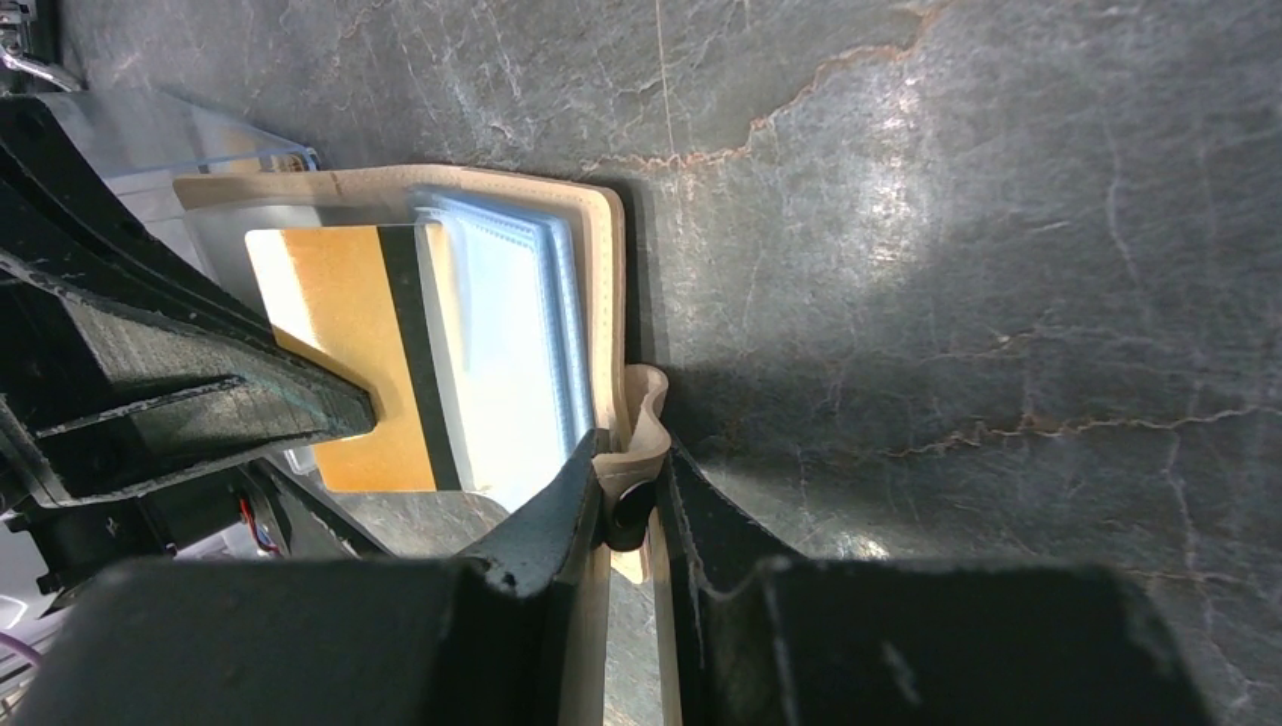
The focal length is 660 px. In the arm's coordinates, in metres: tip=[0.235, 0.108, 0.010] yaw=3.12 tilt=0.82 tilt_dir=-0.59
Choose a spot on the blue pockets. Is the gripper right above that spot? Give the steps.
Blue pockets: pixel (513, 347)
Spot straight below the gripper: (635, 438)
Error right in the picture ≈ -0.036 m
Error up in the picture ≈ 0.013 m
Picture right, in the arm's axes = (cos(yaw), sin(yaw)) = (cos(3.12), sin(3.12)) = (-1.000, 0.022)
Picture up, in the arm's axes = (-sin(yaw), cos(yaw)) = (-0.022, -1.000)
Move = error right · picture right + error up · picture up = -0.036 · (-1.000, 0.022) + 0.013 · (-0.022, -1.000) = (0.036, -0.014) m
Goal = tip + move = (0.235, 0.108) + (0.036, -0.014) = (0.271, 0.094) m
Length of the move = √(0.036² + (-0.014)²) = 0.039 m
Lined up (within 0.02 m)? 0.039 ≥ 0.02, so no
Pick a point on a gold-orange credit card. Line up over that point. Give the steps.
Gold-orange credit card: pixel (336, 341)
Spot straight below the gripper: (635, 438)
Error right in the picture ≈ -0.088 m
Error up in the picture ≈ 0.006 m
Picture right, in the arm's axes = (cos(yaw), sin(yaw)) = (cos(3.12), sin(3.12)) = (-1.000, 0.022)
Picture up, in the arm's axes = (-sin(yaw), cos(yaw)) = (-0.022, -1.000)
Move = error right · picture right + error up · picture up = -0.088 · (-1.000, 0.022) + 0.006 · (-0.022, -1.000) = (0.088, -0.008) m
Goal = tip + move = (0.235, 0.108) + (0.088, -0.008) = (0.323, 0.100) m
Length of the move = √(0.088² + (-0.008)²) = 0.088 m
Lined up before the move (within 0.02 m)? 0.088 ≥ 0.02, so no
